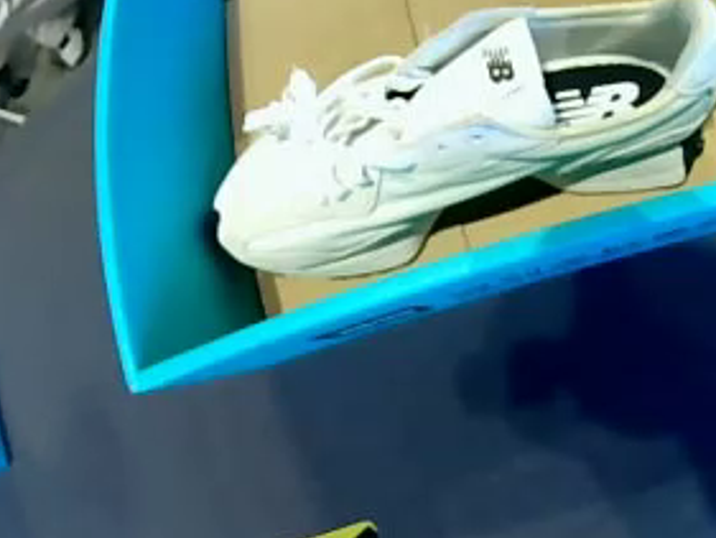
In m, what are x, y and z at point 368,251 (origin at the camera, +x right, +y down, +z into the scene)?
(0.005, -0.010, 0.298)

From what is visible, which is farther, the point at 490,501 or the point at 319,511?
the point at 319,511

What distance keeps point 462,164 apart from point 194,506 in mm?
330

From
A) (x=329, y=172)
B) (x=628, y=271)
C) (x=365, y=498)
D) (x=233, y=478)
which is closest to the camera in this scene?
(x=329, y=172)

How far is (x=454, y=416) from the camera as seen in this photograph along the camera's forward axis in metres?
0.317

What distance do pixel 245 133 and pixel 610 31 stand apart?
0.830 feet

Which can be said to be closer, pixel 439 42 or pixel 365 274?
pixel 439 42

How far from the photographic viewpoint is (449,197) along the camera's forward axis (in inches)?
9.86

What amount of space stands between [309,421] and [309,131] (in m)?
0.188

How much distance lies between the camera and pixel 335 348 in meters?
0.348

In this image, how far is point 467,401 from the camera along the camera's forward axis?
1.033 feet

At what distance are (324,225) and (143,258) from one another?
0.321 ft

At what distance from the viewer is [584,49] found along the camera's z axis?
0.253m

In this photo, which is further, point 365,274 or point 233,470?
point 233,470

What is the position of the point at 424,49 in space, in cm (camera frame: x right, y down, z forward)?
(2.3, -10.0, 23.2)

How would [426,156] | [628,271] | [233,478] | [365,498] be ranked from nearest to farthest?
[426,156]
[628,271]
[365,498]
[233,478]

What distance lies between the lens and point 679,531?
0.853 ft

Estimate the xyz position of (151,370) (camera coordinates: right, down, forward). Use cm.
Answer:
(-9.7, 4.1, 23.0)

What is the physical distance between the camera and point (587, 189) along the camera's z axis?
0.292m

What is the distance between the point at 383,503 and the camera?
13.02 inches

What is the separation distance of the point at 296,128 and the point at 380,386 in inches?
6.48

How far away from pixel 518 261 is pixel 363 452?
0.206 metres

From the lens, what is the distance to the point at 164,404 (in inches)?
15.76
